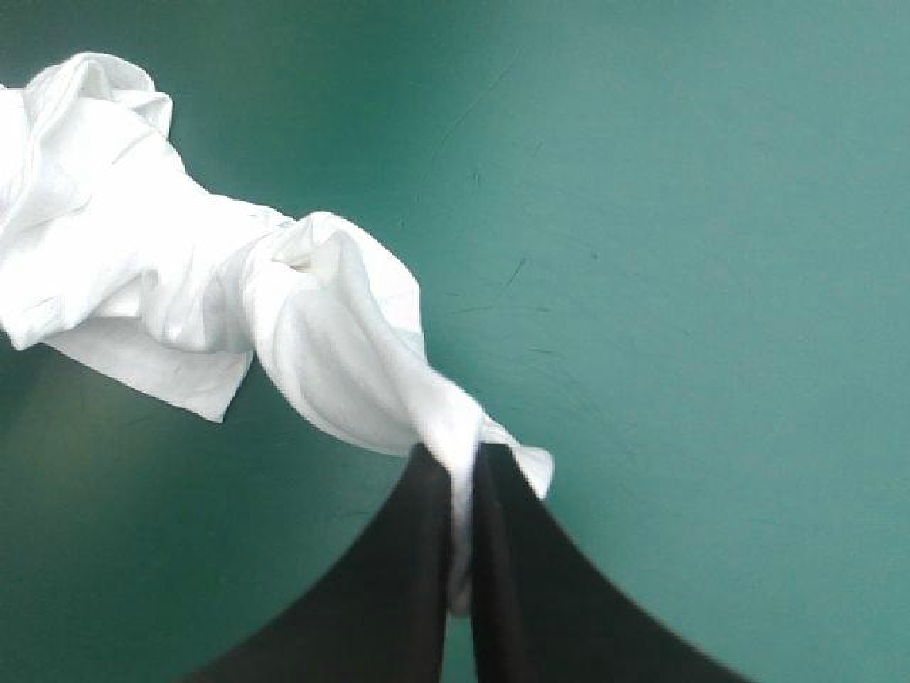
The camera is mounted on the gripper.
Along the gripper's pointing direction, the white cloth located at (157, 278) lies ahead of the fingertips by 16.2 centimeters.
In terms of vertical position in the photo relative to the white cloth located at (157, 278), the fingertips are further down.
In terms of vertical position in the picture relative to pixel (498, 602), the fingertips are further up.
